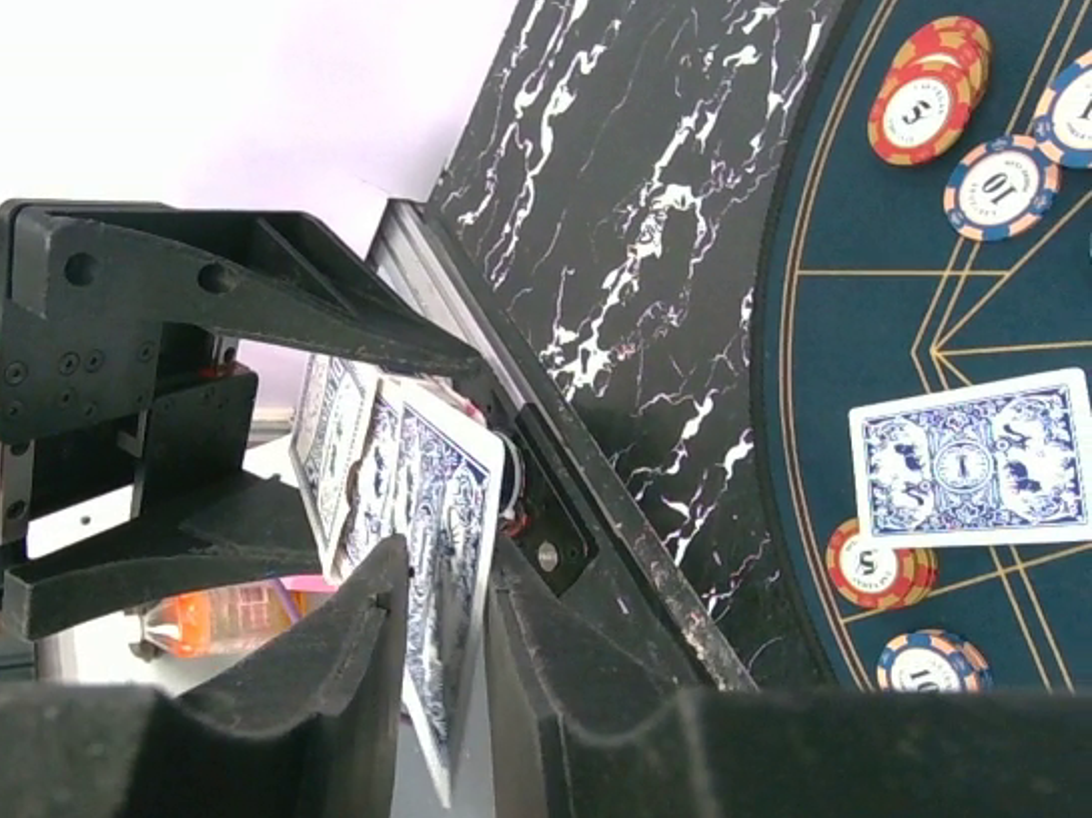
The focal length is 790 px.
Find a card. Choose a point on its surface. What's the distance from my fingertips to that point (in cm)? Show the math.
Where the fingertips would meet: pixel (443, 553), depth ≈ 14.9 cm
Card: pixel (982, 462), depth ≈ 31.1 cm
Ahead = object depth - fingertip depth = 31.1 - 14.9 = 16.2 cm
Right of the fingertips ≈ 21.4 cm
Down from the fingertips ≈ -1.5 cm
Total distance = √(ahead² + right² + down²) = √(16.2² + 21.4² + (-1.5)²) = 26.9 cm
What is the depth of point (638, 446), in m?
0.483
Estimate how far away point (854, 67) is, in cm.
35.9
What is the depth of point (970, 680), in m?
0.311
